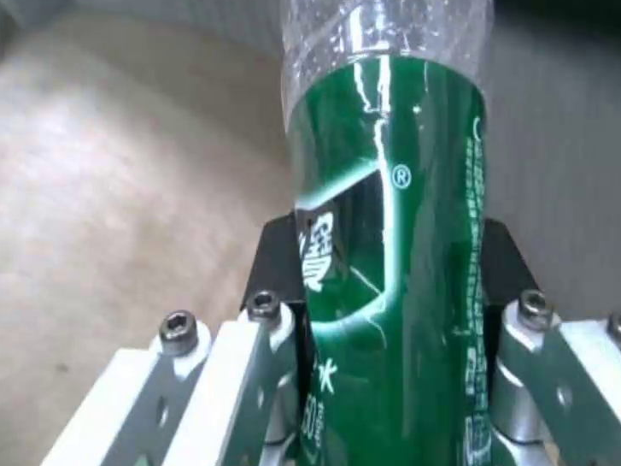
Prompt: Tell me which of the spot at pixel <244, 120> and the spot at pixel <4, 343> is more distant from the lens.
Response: the spot at pixel <244, 120>

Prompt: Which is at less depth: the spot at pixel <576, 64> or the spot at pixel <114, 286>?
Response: the spot at pixel <576, 64>

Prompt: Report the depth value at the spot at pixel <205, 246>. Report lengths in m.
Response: 0.485 meters

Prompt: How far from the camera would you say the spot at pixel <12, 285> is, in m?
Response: 0.510 meters

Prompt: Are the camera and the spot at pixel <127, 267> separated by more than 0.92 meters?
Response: nope

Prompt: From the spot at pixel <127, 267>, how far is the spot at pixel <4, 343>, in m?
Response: 0.138 meters

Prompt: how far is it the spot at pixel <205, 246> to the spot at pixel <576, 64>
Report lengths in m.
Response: 0.385 meters

